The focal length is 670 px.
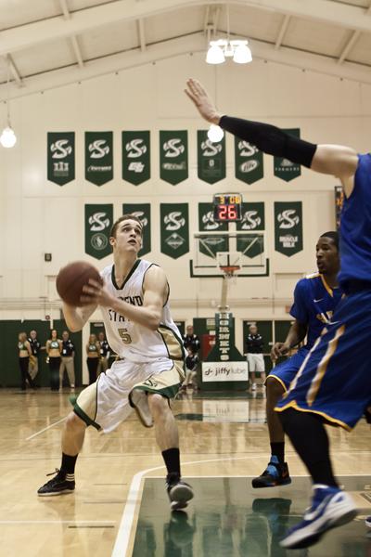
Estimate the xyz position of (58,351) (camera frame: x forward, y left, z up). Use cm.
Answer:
(2017, 380, -218)

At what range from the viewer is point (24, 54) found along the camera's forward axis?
20.1 m

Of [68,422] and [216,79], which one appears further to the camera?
[216,79]

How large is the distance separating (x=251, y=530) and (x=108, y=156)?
1933 centimetres

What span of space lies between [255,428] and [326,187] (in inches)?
547

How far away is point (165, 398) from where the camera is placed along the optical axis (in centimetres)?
469

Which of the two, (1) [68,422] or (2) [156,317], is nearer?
(2) [156,317]

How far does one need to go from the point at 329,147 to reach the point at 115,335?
8.73 feet

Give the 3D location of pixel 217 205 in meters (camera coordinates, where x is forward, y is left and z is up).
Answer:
(17.61, -0.84, 1.91)

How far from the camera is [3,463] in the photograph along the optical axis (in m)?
6.84

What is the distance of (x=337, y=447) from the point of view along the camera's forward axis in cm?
767

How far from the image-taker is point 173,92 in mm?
22484

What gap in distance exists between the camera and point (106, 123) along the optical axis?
73.4ft

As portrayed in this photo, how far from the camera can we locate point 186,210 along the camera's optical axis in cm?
2203

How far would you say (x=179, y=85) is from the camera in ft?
73.7

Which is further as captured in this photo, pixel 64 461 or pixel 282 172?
pixel 282 172

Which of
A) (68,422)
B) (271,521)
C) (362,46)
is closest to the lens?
(271,521)

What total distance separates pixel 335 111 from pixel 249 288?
21.6ft

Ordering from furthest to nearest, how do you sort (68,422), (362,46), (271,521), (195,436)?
(362,46) > (195,436) > (68,422) > (271,521)

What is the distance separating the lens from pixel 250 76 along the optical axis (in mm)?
22484

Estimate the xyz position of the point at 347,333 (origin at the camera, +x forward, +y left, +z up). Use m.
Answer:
(2.93, -0.71, -0.24)

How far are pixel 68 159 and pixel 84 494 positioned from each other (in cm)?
1826

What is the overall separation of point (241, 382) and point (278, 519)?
13243 millimetres
